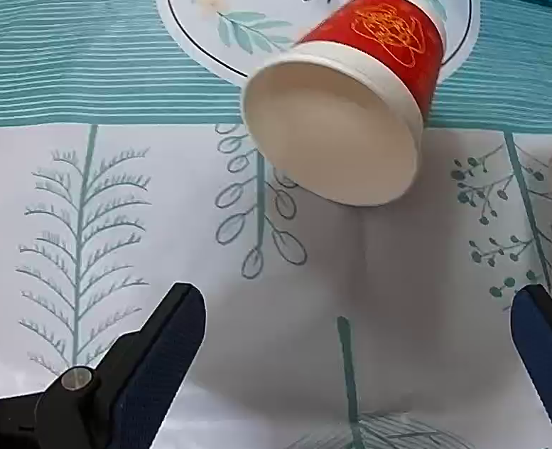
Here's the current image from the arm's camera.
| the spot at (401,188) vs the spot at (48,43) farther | spot at (48,43) |
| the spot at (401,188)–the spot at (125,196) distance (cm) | 11.6 |
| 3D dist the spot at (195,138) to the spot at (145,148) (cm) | 2.3 |
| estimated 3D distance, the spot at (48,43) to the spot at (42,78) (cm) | 2.6 |
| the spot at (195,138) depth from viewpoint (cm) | 19.3 |
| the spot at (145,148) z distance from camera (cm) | 19.1 |
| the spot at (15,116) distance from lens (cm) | 19.5 |
